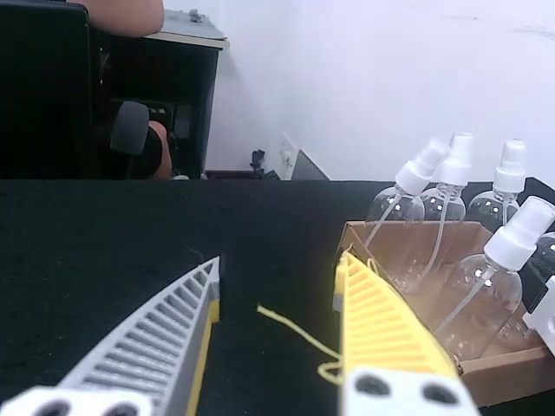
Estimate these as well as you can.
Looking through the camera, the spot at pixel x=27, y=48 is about 53.5 cm away.
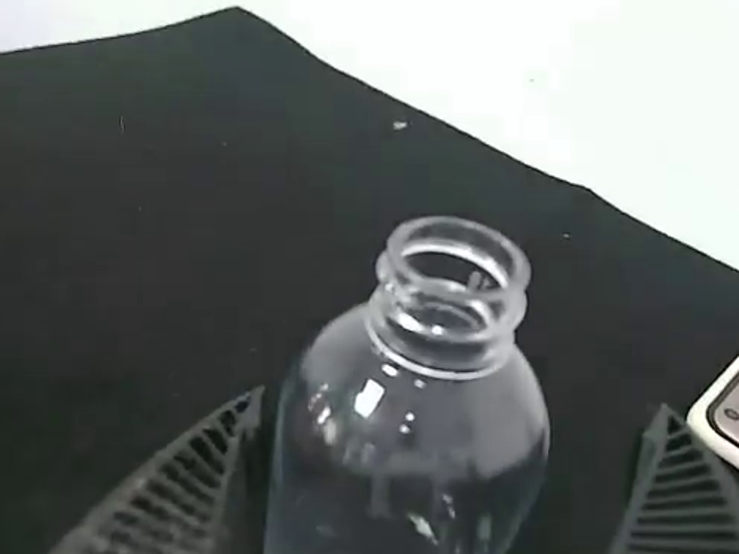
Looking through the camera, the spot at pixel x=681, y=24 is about 33.7 cm away.
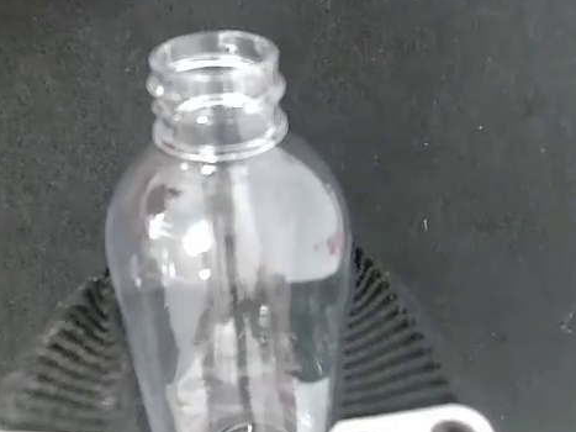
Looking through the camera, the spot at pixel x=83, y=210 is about 15.5 cm away.
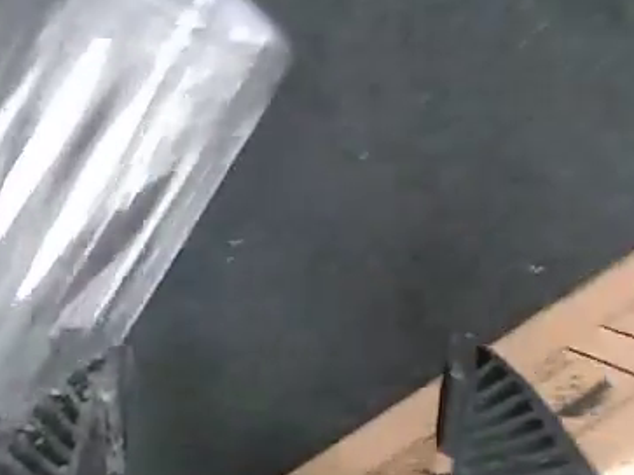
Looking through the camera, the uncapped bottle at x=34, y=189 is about 13.4 cm away.
